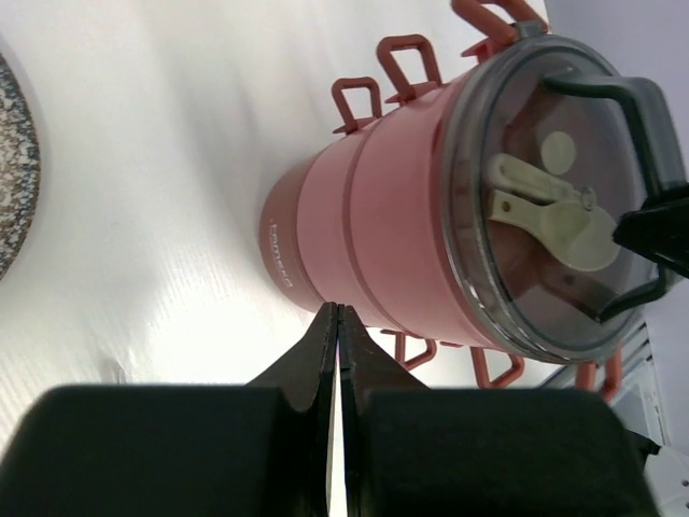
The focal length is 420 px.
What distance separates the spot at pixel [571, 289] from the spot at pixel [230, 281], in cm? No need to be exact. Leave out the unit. 26
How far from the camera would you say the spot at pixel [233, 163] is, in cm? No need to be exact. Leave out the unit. 35
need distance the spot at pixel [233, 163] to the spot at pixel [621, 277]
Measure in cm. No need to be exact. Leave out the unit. 29
